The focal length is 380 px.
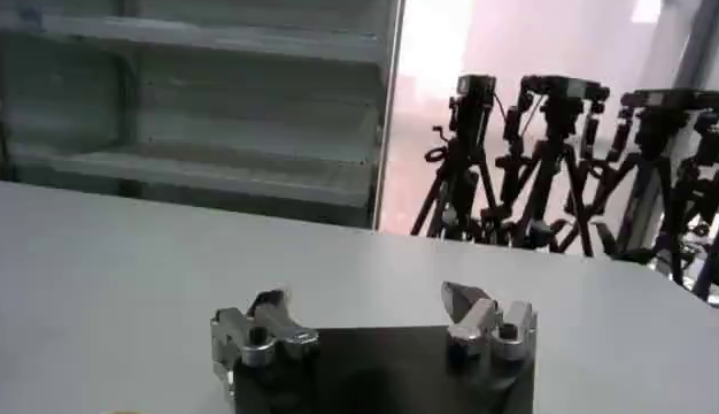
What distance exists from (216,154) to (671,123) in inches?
53.42

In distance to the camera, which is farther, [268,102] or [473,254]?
[268,102]

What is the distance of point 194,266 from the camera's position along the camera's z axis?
0.40 metres

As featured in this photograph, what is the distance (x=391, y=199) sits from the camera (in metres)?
1.41

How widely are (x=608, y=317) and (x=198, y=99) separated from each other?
4.472 feet

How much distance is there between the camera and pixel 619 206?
1.28 m

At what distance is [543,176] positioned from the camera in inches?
42.99

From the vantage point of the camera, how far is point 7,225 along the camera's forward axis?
0.45 m

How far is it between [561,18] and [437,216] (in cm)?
91.8

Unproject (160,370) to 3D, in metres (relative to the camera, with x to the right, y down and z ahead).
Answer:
(-0.133, 0.109, 0.251)

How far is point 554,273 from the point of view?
473 mm

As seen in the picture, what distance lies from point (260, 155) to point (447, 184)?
648 millimetres

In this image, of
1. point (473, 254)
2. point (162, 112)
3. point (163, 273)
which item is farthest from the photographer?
point (162, 112)

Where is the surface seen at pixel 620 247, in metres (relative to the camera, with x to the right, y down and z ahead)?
(0.793, 0.123, 1.136)

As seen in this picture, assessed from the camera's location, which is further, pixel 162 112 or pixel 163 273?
pixel 162 112

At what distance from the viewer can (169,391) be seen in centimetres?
23.4

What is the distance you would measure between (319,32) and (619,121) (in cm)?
101.1

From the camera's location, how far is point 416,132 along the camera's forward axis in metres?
1.36

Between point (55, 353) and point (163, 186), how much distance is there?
4.147ft

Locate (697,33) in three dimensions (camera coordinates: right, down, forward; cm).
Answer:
(119.0, -60.7, 133.1)

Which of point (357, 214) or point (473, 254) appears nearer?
point (473, 254)

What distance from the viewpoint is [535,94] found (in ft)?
3.46

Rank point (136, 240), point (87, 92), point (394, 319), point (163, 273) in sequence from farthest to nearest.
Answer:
point (87, 92) > point (136, 240) > point (163, 273) > point (394, 319)
